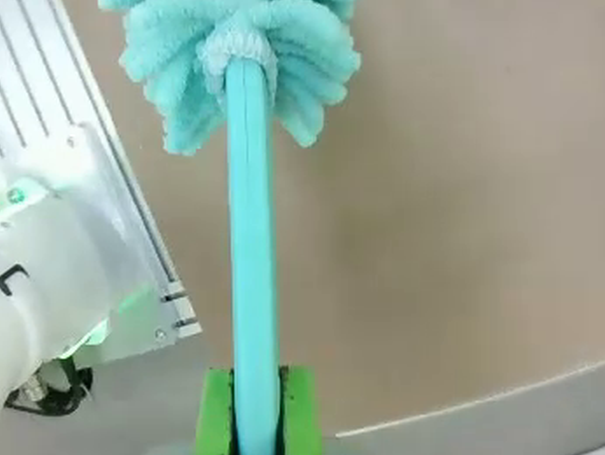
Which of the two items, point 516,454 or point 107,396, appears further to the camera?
point 516,454

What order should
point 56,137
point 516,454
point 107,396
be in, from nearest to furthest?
point 56,137 → point 107,396 → point 516,454

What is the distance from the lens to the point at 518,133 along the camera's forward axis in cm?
39.8

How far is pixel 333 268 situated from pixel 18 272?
0.243m

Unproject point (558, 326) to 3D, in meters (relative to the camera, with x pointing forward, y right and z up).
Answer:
(0.436, 0.189, -0.072)

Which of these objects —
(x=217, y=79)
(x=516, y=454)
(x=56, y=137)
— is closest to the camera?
(x=217, y=79)

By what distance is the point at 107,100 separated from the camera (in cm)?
42.3

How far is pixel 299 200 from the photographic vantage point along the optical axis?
42.9 centimetres

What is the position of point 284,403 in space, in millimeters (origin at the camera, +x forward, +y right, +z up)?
(129, -3, -37)

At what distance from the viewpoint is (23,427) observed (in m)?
1.375

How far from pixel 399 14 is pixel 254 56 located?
27.4 centimetres

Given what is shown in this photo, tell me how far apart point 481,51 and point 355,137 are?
0.329 ft

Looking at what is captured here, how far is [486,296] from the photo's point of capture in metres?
0.435

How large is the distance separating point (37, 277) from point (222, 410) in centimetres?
40.0

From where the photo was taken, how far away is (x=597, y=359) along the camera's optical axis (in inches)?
17.38

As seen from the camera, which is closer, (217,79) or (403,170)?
(217,79)

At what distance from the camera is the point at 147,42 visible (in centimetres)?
14.4

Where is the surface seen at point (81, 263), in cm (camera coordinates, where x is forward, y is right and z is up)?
(54.0, -19.7, -3.3)

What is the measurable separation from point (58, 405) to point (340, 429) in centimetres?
35.6

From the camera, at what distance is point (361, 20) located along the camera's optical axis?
0.387 meters

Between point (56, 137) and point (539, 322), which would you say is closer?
point (539, 322)

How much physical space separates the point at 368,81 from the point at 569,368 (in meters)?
0.261

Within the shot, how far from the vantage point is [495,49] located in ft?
1.258
